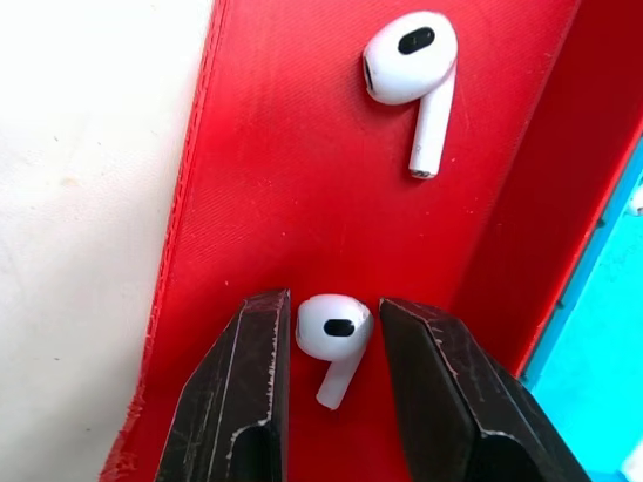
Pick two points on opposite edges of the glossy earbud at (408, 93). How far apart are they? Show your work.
Actual size ≈ 1.6 cm
Edge pixels: (367, 90), (451, 97)
Apparent size = √((451 - 367)² + (97 - 90)²) = 84 px
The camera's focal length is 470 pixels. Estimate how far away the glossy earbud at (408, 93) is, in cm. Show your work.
Distance from the camera = focal length · actual size / apparent size = 470 · 1.6 / 84 = 9.0 cm
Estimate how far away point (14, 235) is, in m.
0.099
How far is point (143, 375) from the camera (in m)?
0.109
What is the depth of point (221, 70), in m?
0.090
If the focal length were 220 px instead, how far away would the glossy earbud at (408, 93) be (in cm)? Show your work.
Distance from the camera = focal length · actual size / apparent size = 220 · 1.6 / 84 = 4.2 cm
